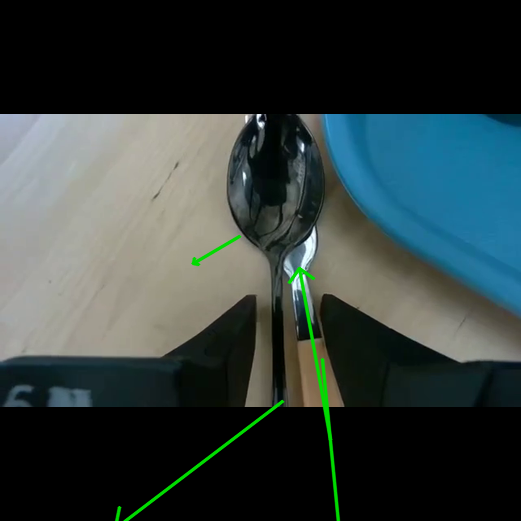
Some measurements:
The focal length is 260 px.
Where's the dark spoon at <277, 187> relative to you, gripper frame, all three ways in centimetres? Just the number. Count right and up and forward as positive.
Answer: (-0.4, +4.8, +1.6)
